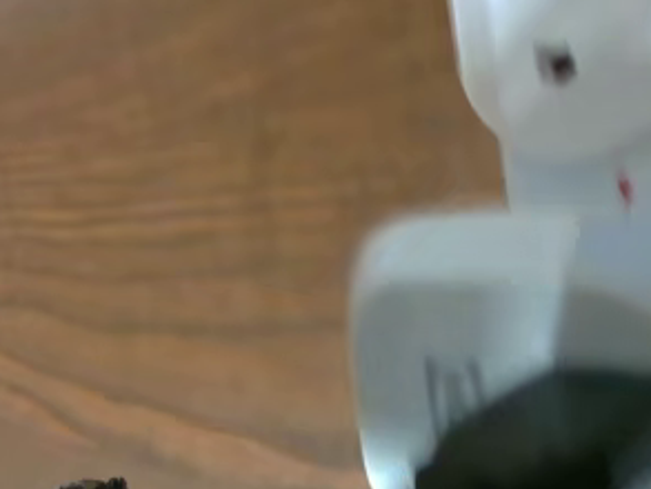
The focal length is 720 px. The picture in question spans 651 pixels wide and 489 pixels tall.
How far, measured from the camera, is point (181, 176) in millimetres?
216

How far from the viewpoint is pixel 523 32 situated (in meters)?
0.104

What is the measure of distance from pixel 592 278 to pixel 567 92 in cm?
3.8

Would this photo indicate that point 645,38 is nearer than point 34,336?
Yes

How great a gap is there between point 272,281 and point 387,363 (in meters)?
0.104

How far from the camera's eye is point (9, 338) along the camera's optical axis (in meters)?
0.310

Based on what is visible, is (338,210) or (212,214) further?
(212,214)

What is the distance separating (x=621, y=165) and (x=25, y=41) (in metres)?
0.220

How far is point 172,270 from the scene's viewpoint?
0.228 metres

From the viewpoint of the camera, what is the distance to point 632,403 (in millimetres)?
62

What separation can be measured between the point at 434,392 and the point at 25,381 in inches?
10.08

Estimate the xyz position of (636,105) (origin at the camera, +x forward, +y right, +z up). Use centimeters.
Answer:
(9.4, 4.3, 1.9)

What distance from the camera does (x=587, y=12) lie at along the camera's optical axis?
0.097 meters

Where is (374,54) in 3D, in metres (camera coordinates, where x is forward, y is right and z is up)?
(0.161, 0.011, 0.042)

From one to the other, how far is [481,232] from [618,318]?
0.074 feet

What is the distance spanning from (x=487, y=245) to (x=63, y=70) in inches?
7.82

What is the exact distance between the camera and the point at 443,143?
0.153 m

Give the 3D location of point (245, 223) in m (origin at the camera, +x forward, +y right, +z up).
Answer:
(0.201, -0.020, 0.006)

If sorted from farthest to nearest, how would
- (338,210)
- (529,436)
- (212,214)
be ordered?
1. (212,214)
2. (338,210)
3. (529,436)

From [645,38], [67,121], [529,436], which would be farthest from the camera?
[67,121]

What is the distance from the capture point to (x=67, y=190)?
25.9 centimetres

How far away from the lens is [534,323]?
0.078 m

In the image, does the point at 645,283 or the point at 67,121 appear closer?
the point at 645,283
